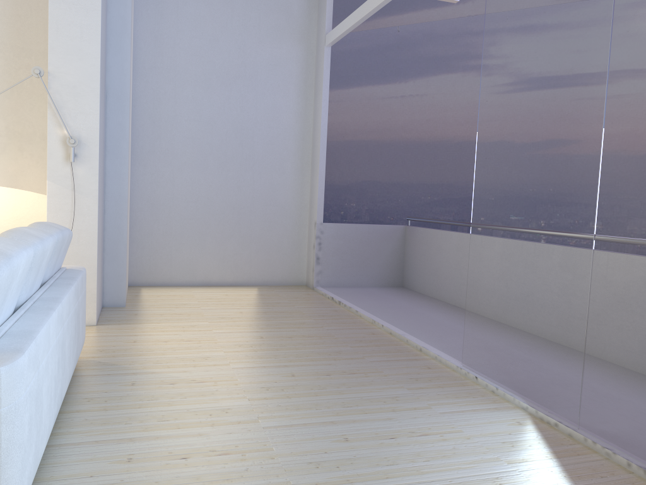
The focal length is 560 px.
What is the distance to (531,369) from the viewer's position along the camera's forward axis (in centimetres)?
291

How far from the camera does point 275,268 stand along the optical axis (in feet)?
21.7

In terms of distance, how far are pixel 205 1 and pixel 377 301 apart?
12.3ft

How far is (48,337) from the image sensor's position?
6.41 ft

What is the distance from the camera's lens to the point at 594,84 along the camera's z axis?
8.34ft

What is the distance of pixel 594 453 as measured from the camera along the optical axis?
2421 mm

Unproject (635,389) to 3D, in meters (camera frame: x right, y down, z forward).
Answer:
(1.28, 0.61, 2.30)

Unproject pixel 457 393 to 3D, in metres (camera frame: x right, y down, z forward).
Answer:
(0.75, 0.84, 3.12)

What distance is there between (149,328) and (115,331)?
9.9 inches

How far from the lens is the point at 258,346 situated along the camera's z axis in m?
3.90

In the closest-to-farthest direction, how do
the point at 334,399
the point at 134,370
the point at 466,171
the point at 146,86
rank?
the point at 334,399 < the point at 134,370 < the point at 146,86 < the point at 466,171

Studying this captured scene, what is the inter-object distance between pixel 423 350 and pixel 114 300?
2786mm

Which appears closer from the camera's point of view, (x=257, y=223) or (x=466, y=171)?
(x=257, y=223)

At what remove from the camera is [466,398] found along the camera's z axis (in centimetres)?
305

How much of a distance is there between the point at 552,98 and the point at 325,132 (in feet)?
12.3

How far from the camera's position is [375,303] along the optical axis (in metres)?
5.58

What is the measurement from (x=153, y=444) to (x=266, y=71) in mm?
4949

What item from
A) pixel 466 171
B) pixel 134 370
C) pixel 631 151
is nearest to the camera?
pixel 631 151

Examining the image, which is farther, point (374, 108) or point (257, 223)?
point (374, 108)

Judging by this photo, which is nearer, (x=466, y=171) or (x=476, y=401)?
(x=476, y=401)

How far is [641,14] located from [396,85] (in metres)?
7.36

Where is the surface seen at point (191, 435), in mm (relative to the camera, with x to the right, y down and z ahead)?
(-568, 832, 2415)

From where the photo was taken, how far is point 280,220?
660 cm
